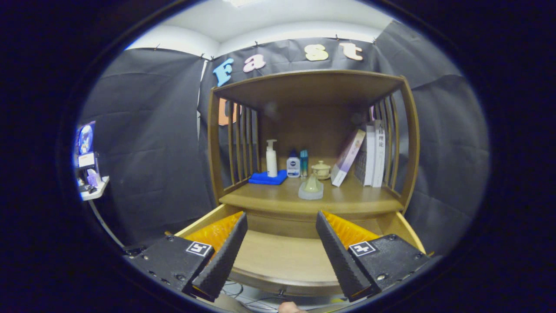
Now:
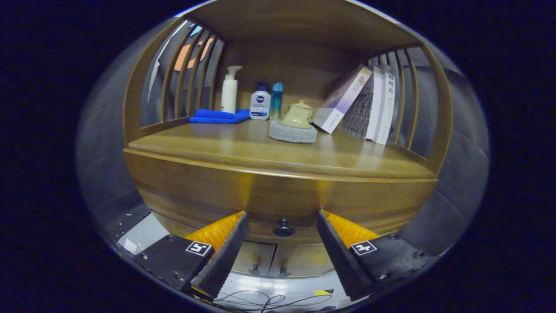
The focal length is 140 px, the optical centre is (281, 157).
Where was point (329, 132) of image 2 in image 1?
[338, 186]
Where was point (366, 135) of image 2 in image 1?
[365, 183]
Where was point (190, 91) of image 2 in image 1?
[244, 161]
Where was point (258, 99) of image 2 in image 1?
[291, 163]
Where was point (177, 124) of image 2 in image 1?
[241, 184]
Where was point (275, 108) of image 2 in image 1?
[304, 168]
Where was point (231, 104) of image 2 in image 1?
[273, 169]
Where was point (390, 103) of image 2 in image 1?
[381, 156]
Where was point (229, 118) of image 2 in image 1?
[274, 181]
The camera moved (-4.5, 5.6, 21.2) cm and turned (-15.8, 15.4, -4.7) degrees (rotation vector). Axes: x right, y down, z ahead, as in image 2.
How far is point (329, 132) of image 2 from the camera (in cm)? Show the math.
Same point in image 1: (338, 186)
Lens distortion: too large to triangulate
Depth by eye ≈ 30.7 cm
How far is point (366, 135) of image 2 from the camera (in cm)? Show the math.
Same point in image 1: (365, 183)
Lens distortion: too large to triangulate
Depth by eye ≈ 29.8 cm
